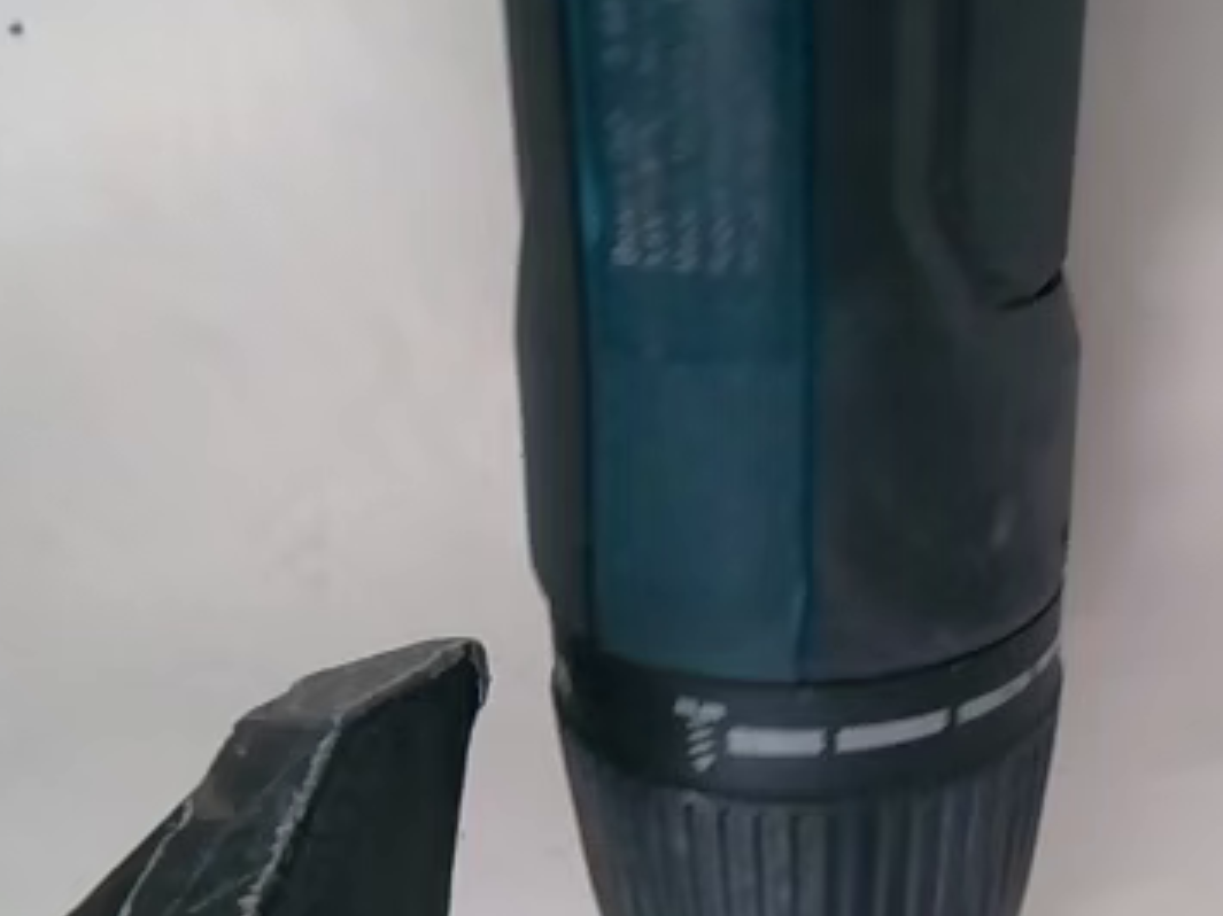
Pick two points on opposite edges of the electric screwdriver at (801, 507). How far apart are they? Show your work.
Actual size ≈ 3.6 cm
Opposite edges: (528, 507), (1066, 507)
Size in pixels = 1066 - 528 = 538 px
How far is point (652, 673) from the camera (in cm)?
8.8
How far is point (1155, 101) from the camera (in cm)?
9.3
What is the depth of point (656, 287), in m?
0.078
